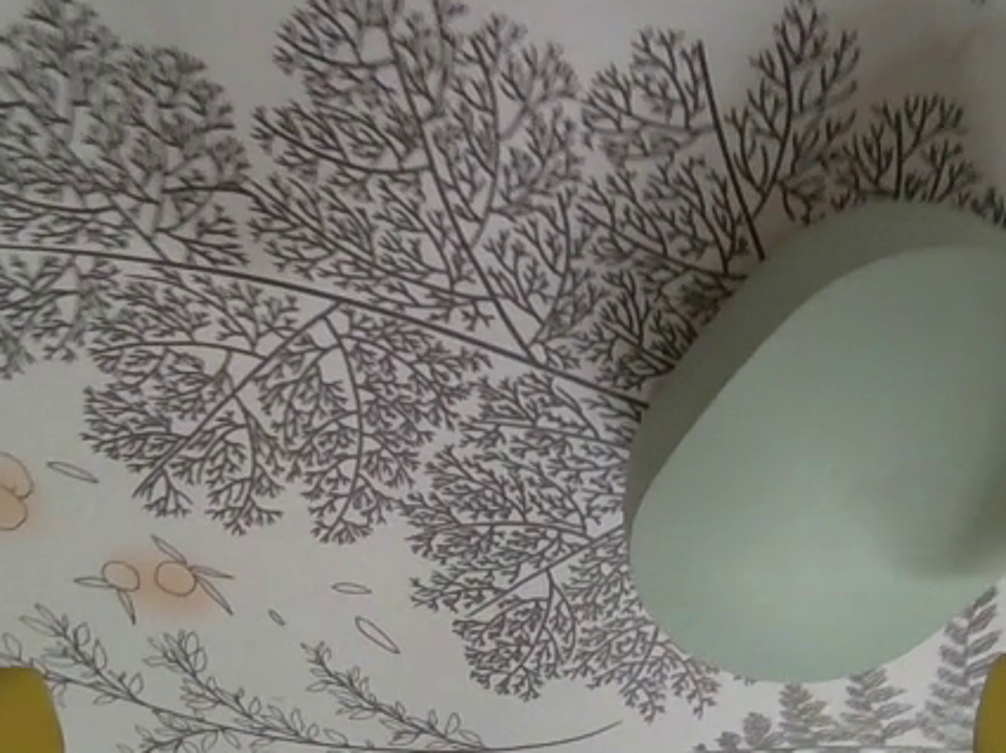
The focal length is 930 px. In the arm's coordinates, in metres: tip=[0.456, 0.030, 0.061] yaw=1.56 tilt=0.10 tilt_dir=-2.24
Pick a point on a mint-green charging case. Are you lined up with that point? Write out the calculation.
Mint-green charging case: at (898, 406)
Spot straight below the gripper: (535, 492)
Offset right in the image ≈ 0.039 m
Offset up in the image ≈ 0.026 m
Image right, in the arm's axes = (cos(yaw), sin(yaw)) = (cos(1.56), sin(1.56)) = (0.011, 1.000)
Image up, in the arm's axes = (-sin(yaw), cos(yaw)) = (-1.000, 0.011)
Move = offset right * image right + offset up * image up = 0.039 * (0.011, 1.000) + 0.026 * (-1.000, 0.011) = (-0.026, 0.039) m
New position = tip + move = (0.456, 0.030) + (-0.026, 0.039) = (0.430, 0.069) m
Distance to move = sqrt((-0.026)^2 + 0.039^2) = 0.047 m
Lined up (within 0.02 m)? 0.047 >= 0.02, so no
